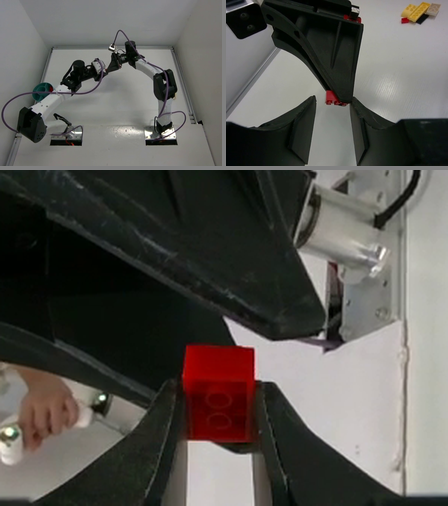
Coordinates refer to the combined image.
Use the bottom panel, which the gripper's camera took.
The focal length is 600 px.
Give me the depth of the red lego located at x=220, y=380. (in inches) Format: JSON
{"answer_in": 5.1}
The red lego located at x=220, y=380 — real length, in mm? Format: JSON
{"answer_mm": 22}
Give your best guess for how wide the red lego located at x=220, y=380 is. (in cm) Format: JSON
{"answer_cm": 1.5}
